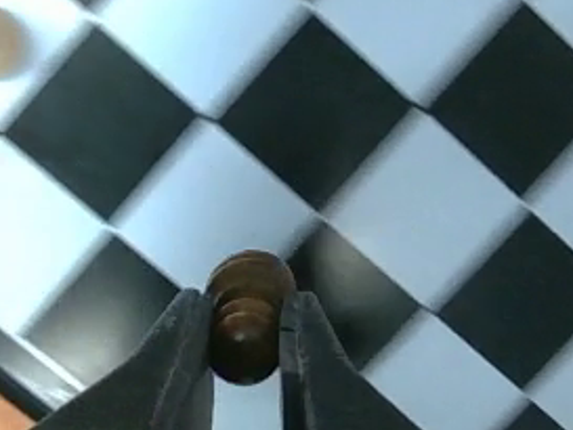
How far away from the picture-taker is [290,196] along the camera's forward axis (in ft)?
0.64

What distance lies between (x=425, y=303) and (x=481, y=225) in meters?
0.02

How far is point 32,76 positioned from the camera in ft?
0.61

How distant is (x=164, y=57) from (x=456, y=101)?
0.204 feet

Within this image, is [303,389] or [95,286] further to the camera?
[95,286]

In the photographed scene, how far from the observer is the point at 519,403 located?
207mm

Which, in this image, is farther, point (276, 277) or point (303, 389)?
point (276, 277)

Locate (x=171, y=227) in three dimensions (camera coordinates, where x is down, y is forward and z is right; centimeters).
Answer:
(0.3, 19.4, -2.5)

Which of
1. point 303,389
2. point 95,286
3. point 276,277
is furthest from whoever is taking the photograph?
point 95,286

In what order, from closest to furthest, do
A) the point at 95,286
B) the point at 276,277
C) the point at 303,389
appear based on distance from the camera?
the point at 303,389 < the point at 276,277 < the point at 95,286

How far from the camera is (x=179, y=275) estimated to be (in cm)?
19.6

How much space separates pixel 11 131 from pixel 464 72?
9.6 centimetres

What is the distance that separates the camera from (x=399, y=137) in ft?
0.63

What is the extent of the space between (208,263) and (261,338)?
6.5cm

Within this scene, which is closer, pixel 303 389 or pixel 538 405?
pixel 303 389

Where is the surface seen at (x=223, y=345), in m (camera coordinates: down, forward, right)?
(0.019, 0.132, -0.009)

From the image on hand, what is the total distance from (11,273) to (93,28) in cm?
5.5

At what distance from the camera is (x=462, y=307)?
0.20 meters

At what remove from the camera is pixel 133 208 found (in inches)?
7.58

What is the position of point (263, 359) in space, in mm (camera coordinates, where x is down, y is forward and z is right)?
(21, 134, -3)

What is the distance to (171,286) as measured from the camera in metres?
0.20

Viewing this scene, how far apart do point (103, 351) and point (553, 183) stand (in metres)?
0.10

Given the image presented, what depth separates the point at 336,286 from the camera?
19.9 cm
